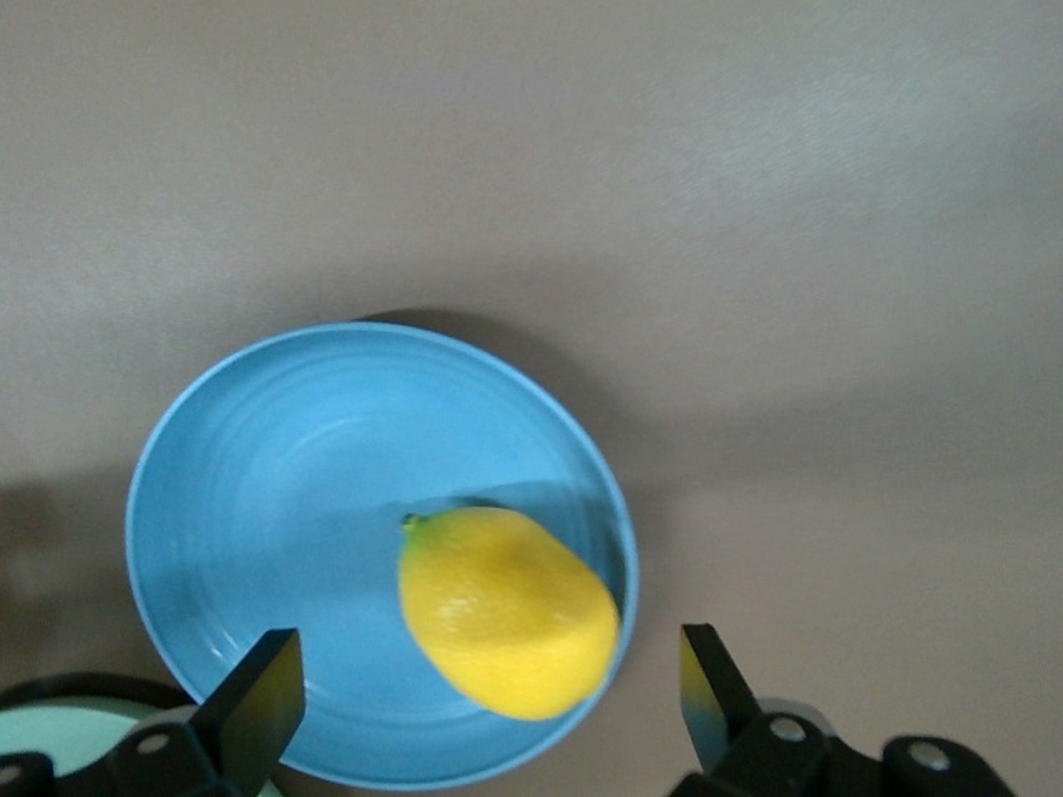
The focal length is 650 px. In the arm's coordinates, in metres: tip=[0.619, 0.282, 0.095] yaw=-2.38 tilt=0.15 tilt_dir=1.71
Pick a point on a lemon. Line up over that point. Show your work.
Lemon: at (507, 613)
Going straight down, the gripper lands at: (515, 541)
Offset right in the image ≈ -0.001 m
Offset up in the image ≈ -0.017 m
Image right, in the arm's axes = (cos(yaw), sin(yaw)) = (cos(-2.38), sin(-2.38)) = (-0.724, -0.690)
Image up, in the arm's axes = (-sin(yaw), cos(yaw)) = (0.690, -0.724)
Move = offset right × image right + offset up × image up = -0.001 × (-0.724, -0.690) + (-0.017) × (0.690, -0.724) = (-0.011, 0.013) m
New position = tip + move = (0.619, 0.282) + (-0.011, 0.013) = (0.608, 0.295) m
Length of the move = √((-0.011)² + 0.013²) = 0.017 m
Already lined up (within 0.02 m)? 0.017 < 0.02, so yes
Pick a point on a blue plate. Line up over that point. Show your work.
Blue plate: at (283, 500)
Going straight down, the gripper lands at: (515, 541)
Offset right in the image ≈ -0.098 m
Offset up in the image ≈ -0.002 m
Image right, in the arm's axes = (cos(yaw), sin(yaw)) = (cos(-2.38), sin(-2.38)) = (-0.724, -0.690)
Image up, in the arm's axes = (-sin(yaw), cos(yaw)) = (0.690, -0.724)
Move = offset right × image right + offset up × image up = -0.098 × (-0.724, -0.690) + (-0.002) × (0.690, -0.724) = (0.070, 0.069) m
New position = tip + move = (0.619, 0.282) + (0.070, 0.069) = (0.689, 0.351) m
Length of the move = √(0.070² + 0.069²) = 0.098 m
Already lined up (within 0.02 m)? 0.098 ≥ 0.02, so no
